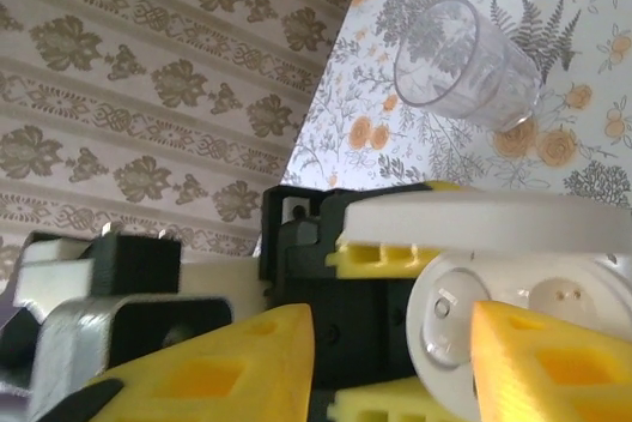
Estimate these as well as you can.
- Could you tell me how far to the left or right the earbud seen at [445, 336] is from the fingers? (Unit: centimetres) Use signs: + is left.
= -1.3
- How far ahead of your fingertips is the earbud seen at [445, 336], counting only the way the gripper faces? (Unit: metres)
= 0.012
